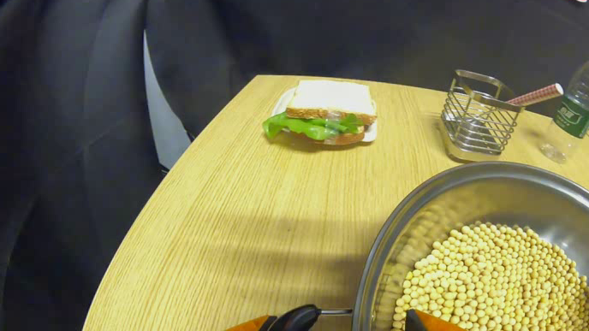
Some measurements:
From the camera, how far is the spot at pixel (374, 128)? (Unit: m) 0.317 m
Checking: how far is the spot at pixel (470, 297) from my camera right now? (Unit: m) 0.139 m
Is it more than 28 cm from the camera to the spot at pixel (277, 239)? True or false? false
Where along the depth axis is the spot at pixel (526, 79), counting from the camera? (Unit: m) 0.390 m
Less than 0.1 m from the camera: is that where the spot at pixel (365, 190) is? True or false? false
